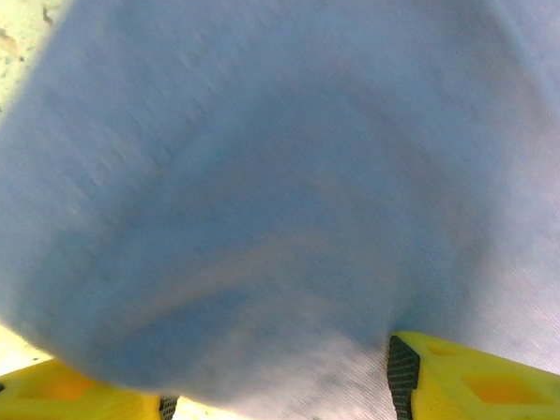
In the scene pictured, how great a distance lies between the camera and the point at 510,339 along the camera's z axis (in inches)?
3.79

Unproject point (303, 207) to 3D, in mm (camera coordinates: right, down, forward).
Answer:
(5, -1, 82)

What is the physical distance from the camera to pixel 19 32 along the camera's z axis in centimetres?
6.9

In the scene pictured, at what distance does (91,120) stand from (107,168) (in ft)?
0.033

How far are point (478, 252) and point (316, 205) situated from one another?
0.137 ft

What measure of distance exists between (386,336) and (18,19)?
0.106m

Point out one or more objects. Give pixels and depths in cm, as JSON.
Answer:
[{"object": "t-shirt", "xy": [258, 178], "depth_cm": 8.0}]

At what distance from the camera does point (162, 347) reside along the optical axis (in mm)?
82

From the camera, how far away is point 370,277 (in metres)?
0.088

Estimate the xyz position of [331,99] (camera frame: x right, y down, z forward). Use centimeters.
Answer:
(1.1, -2.3, 7.6)

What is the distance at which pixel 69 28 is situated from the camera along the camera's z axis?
0.226 feet

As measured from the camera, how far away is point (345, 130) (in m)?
0.078

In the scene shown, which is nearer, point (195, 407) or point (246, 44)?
point (246, 44)

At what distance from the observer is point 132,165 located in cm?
7.7

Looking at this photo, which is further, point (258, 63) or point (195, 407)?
point (195, 407)

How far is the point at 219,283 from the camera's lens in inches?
3.29

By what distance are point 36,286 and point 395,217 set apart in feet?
0.271
